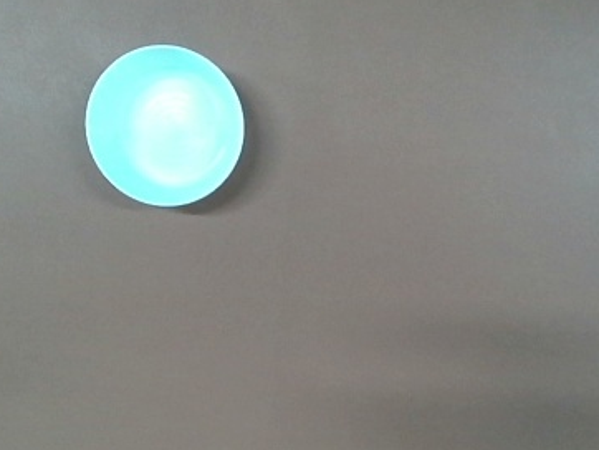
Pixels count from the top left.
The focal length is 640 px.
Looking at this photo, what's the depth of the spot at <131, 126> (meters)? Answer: 0.52
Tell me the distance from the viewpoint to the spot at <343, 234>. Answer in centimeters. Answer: 54
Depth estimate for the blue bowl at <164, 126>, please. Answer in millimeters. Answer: 529
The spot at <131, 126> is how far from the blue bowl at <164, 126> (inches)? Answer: 1
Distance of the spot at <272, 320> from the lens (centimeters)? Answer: 55
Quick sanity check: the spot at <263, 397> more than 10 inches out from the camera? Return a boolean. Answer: true
